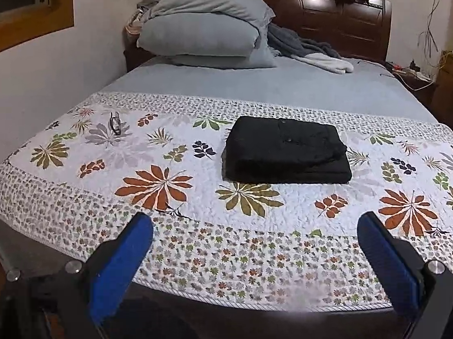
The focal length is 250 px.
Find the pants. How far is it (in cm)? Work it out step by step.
Position in the image: (286, 150)
Opposite edges: (223, 150), (346, 150)
Apparent size = 346 - 223 = 123 px
Real size ≈ 32.4 cm
Depth = focal length * real size / apparent size = 250 * 32.4 / 123 = 65.9 cm
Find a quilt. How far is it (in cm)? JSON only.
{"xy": [172, 205], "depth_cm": 50.4}
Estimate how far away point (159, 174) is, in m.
0.59
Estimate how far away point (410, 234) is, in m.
0.46
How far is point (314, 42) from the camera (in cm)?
164.7
